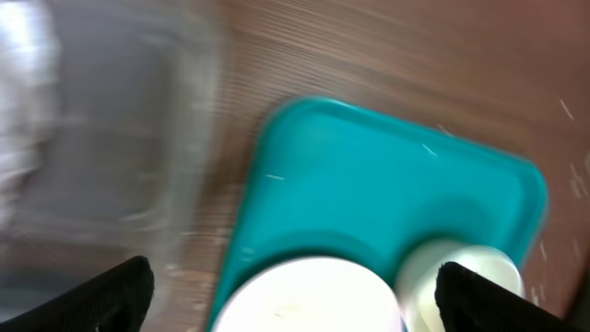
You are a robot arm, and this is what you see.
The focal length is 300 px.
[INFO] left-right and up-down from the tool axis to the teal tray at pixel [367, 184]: 67mm right and 67mm down
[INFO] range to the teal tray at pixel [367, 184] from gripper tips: 200mm
